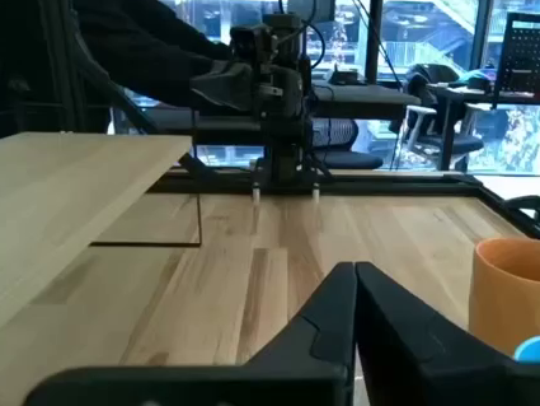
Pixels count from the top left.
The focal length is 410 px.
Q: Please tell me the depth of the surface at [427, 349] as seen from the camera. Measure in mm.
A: 60 millimeters
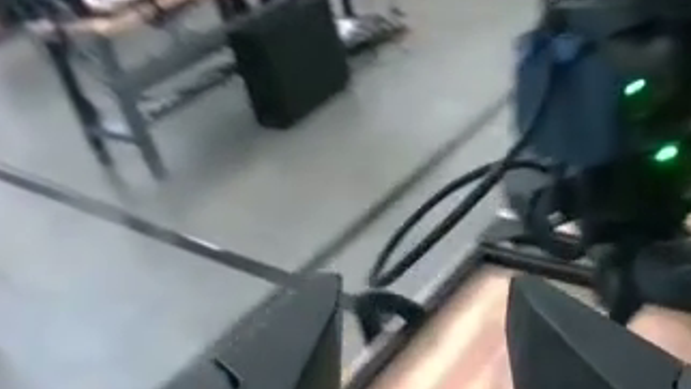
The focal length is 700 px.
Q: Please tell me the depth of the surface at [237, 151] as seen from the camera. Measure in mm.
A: 3513 millimeters
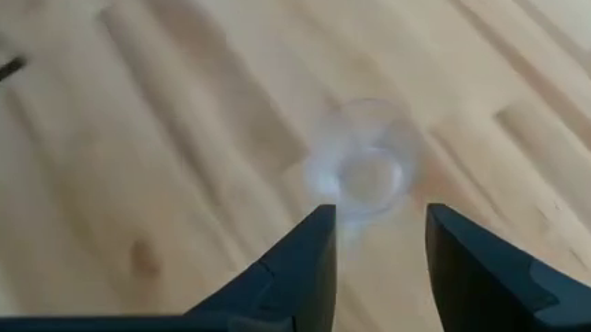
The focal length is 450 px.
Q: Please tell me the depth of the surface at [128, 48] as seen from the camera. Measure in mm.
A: 410 millimeters
